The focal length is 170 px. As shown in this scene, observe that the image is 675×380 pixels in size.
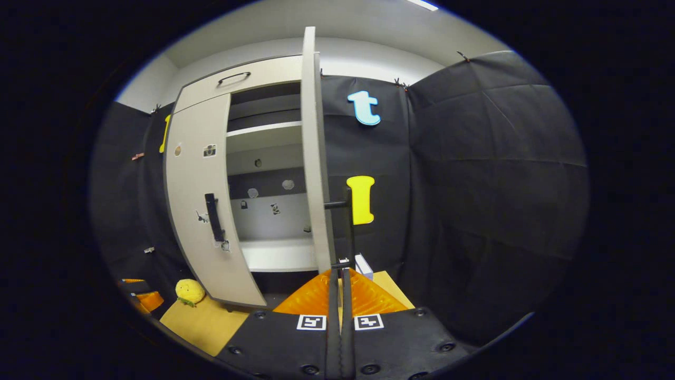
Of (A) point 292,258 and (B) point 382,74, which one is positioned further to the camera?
(B) point 382,74

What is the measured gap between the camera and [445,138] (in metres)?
0.621

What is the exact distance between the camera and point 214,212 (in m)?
0.341

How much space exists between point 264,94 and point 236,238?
52.3 centimetres

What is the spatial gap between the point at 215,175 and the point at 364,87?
2.806 ft

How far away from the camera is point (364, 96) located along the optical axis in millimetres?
736

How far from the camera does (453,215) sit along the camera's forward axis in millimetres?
618

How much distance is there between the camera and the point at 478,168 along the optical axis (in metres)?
0.481

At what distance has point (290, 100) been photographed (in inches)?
21.06

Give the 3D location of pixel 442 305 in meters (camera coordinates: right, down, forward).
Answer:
(0.552, 0.671, 0.577)

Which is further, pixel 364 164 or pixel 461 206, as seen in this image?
pixel 364 164

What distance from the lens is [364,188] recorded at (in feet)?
2.576

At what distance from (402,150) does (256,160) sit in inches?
27.93

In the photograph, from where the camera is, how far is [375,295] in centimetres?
8.5

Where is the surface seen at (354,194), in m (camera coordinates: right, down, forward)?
(0.074, 0.002, 0.774)

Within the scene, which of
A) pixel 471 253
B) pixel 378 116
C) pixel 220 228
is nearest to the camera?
pixel 220 228

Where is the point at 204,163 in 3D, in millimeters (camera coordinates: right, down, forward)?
(-367, -96, 349)

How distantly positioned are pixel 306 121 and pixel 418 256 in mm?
927

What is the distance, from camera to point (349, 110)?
0.744 metres

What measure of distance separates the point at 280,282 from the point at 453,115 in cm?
111.4

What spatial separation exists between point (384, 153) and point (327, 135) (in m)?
0.293

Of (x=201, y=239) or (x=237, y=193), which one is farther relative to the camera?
(x=237, y=193)

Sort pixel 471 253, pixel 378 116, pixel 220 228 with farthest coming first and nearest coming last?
pixel 378 116, pixel 471 253, pixel 220 228
